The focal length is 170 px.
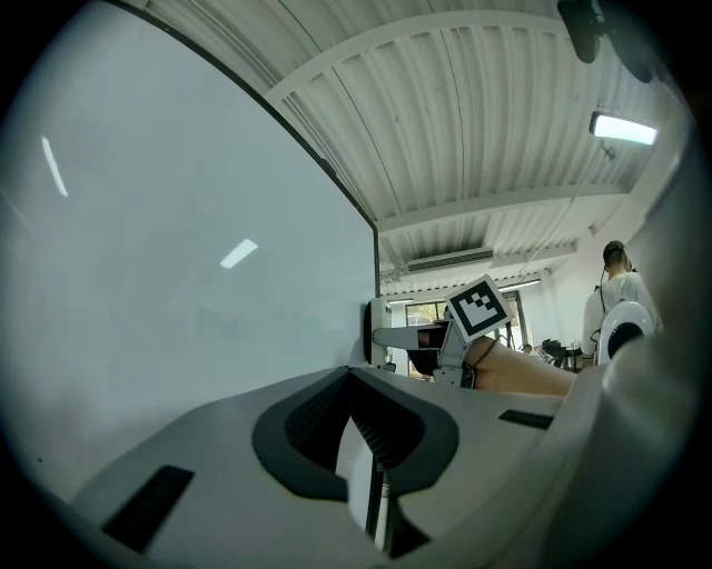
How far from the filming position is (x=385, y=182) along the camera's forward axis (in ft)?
5.316

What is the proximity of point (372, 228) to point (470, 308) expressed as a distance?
0.323m

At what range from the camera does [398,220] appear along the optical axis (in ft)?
6.682

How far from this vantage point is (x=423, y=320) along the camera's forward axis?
4.963 metres

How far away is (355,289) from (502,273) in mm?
5197

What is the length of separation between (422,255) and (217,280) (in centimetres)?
317.7

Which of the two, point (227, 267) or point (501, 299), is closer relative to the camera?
point (227, 267)

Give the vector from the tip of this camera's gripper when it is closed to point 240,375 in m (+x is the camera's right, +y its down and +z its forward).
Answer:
(-0.099, 0.027, 0.004)

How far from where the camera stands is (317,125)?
1072 mm

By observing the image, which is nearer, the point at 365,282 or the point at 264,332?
the point at 264,332

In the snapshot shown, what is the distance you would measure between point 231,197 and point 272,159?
9.2cm

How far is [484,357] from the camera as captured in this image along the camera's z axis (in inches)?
6.63

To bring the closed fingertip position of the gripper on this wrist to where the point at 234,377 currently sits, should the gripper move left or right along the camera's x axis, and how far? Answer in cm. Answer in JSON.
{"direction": "left", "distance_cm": 10.2}

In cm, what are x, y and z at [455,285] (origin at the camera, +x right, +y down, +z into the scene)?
(305.1, 19.7, 446.9)

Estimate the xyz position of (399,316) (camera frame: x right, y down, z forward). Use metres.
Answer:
(1.523, 1.182, 5.074)

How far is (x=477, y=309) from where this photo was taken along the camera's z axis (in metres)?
0.177

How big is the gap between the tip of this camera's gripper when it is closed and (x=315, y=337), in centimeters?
10.4

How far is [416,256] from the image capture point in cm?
298.1

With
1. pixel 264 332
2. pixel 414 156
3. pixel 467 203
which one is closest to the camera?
pixel 264 332

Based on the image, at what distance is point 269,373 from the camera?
0.448 feet

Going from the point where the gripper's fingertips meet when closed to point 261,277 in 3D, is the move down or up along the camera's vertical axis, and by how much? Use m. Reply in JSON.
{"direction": "up", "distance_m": 0.054}

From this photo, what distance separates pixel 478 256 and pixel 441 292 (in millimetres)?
2541

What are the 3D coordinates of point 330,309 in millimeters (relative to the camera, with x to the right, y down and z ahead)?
(-28, 44, 234)

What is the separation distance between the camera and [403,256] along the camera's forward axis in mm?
3017

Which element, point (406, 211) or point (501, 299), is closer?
point (501, 299)

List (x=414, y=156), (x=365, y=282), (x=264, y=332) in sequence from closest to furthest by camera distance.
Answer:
1. (x=264, y=332)
2. (x=365, y=282)
3. (x=414, y=156)

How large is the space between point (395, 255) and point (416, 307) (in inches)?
114.45
